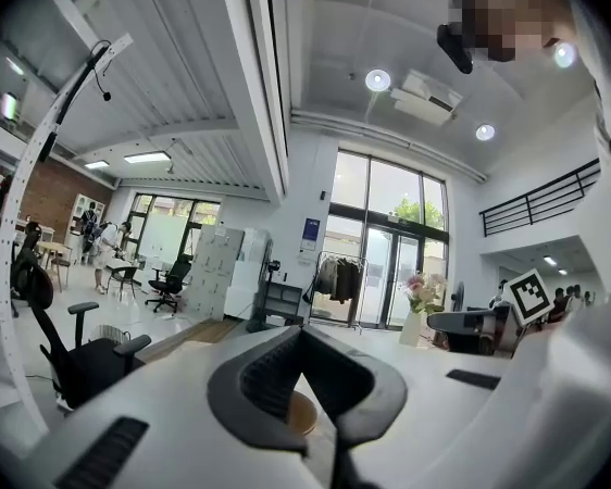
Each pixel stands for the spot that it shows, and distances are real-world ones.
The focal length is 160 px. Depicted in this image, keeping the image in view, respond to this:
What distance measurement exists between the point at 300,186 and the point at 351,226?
1534 mm

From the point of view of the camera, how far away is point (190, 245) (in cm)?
370.1

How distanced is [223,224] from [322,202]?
2.190m

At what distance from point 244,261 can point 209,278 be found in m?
0.757

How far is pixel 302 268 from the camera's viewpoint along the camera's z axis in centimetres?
335.6

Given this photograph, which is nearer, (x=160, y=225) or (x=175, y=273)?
(x=175, y=273)

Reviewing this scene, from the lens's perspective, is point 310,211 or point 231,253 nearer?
point 231,253

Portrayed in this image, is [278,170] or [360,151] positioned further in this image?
[360,151]

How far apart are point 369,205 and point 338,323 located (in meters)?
2.931

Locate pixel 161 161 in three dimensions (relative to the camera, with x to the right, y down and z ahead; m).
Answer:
(-3.085, -1.826, 2.630)

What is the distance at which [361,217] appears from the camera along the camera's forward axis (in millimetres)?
3896

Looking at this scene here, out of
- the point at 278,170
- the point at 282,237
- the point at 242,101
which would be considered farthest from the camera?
the point at 282,237

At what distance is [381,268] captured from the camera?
3.777 m

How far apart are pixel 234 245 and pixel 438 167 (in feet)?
19.861

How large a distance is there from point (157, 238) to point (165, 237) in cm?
31.0

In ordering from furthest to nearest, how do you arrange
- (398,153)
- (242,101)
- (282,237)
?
(398,153), (282,237), (242,101)

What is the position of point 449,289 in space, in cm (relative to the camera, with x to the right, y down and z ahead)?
(386.4, 118.4, 354.1)

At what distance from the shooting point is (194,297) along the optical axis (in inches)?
107.22

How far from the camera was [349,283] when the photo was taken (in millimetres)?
3080

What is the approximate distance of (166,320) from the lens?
2.113 metres

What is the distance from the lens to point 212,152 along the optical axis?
7.800 feet

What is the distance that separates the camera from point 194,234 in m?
3.749

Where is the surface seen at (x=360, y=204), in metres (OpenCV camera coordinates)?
(1.375, -0.995, 3.975)
